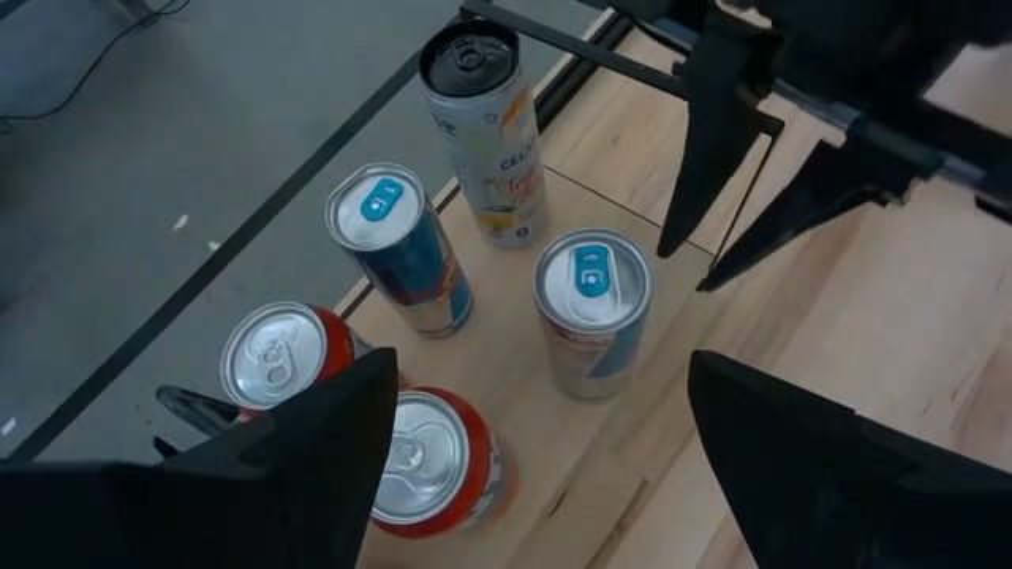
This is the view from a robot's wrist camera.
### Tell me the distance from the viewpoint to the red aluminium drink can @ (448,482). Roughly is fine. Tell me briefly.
Somewhere near 21 cm.

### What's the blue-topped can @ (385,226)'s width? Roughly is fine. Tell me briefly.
Close to 5 cm.

